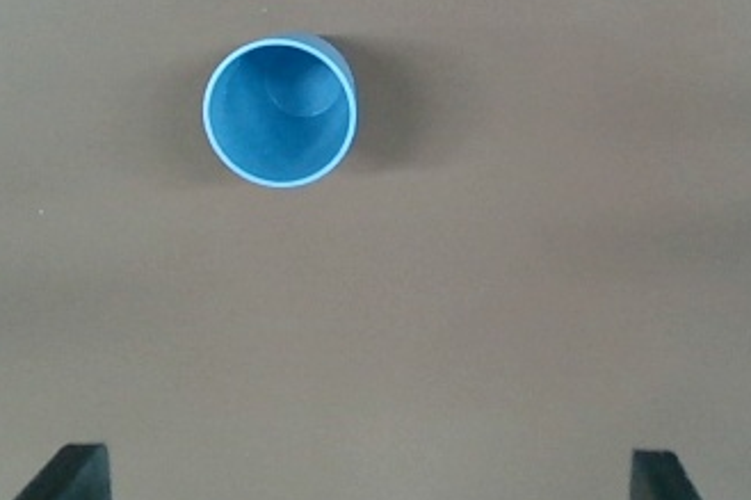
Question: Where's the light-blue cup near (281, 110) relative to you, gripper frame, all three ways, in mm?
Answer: left 84, then up 38, then forward 407

